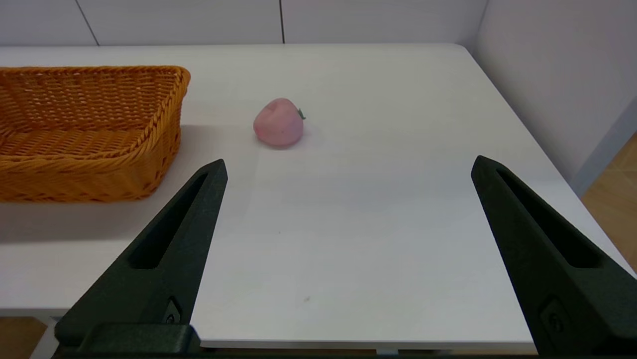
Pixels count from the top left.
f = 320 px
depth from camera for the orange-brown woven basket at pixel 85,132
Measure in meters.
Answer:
0.447
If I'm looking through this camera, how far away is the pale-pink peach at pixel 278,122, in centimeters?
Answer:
40.6
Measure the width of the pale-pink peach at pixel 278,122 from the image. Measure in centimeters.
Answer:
6.3
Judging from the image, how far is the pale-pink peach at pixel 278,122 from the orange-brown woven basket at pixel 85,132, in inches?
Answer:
11.0
